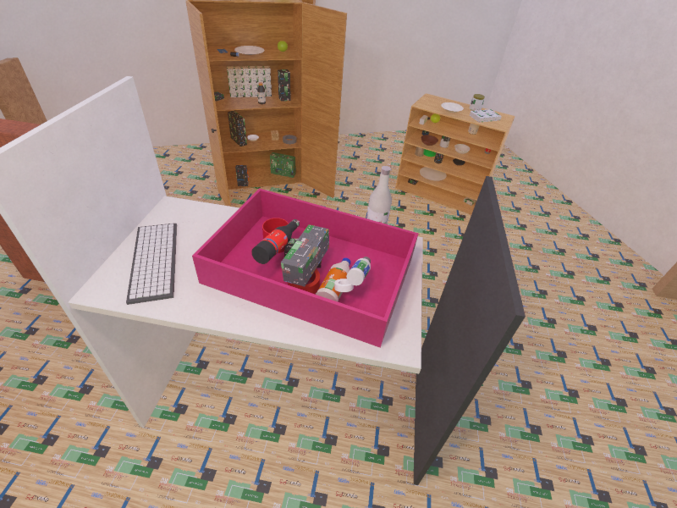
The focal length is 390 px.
The bottle at (x=359, y=271) and the spot at (x=277, y=273) sit about 0.31 m from each other.
The depth at the spot at (x=277, y=273) is 1.27 m.
The box at (x=305, y=255) and the spot at (x=409, y=228) are 1.86 m apart.
The photo places the box at (x=305, y=255) at a depth of 1.12 m.
Straight-line distance, the spot at (x=327, y=156) to the spot at (x=248, y=256): 1.74 m.
